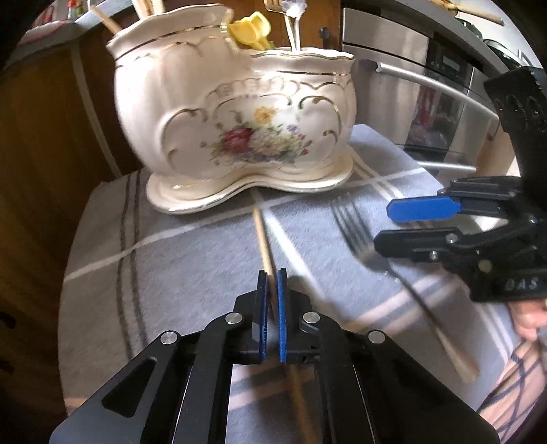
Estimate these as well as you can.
viewer distance to the surface at (263, 119) = 115 millimetres
depth separation the surface at (327, 54) to the surface at (214, 254) = 56 millimetres
the surface at (125, 321) → the surface at (191, 324) length = 52 millimetres
measured depth of the surface at (414, 224) = 151 millimetres
real distance the surface at (327, 54) to the surface at (214, 254) = 149 millimetres
the surface at (296, 305) range from camera = 94 millimetres
